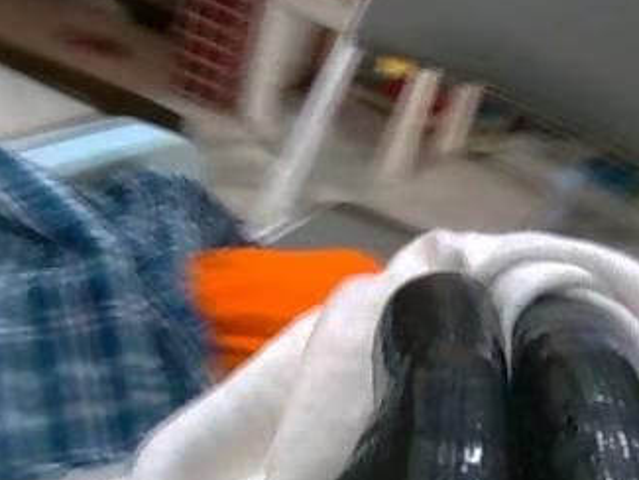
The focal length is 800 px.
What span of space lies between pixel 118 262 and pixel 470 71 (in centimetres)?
65.9

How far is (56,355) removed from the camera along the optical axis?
21.9 cm

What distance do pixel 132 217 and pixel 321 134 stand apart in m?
0.57

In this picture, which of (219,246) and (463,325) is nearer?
(463,325)

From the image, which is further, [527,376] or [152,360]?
[152,360]

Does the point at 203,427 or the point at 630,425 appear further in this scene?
the point at 203,427

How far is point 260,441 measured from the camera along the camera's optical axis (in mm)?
118

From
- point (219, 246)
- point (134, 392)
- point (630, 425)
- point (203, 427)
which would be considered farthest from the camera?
point (219, 246)

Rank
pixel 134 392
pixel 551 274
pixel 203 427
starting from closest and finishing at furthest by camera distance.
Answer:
pixel 551 274
pixel 203 427
pixel 134 392

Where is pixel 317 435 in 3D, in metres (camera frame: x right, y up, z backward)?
(0.000, -0.025, -0.100)

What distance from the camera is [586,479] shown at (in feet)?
0.19

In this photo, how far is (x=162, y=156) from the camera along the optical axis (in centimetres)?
39.5

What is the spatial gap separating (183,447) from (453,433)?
2.72 inches

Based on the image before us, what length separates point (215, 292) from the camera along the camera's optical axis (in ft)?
0.96

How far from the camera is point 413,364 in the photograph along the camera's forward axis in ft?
0.25

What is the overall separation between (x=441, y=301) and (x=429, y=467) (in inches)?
1.13

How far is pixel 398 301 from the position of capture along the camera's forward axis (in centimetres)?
9.2

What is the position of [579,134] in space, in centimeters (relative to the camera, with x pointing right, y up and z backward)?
(27.2, 11.1, -80.6)

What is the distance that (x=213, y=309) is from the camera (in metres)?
0.29

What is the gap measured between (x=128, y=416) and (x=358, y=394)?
12.7 cm

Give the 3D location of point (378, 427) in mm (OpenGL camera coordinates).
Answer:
(5, -17, -71)

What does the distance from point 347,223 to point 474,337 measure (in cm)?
81.0

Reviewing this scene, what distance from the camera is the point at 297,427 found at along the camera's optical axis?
102mm
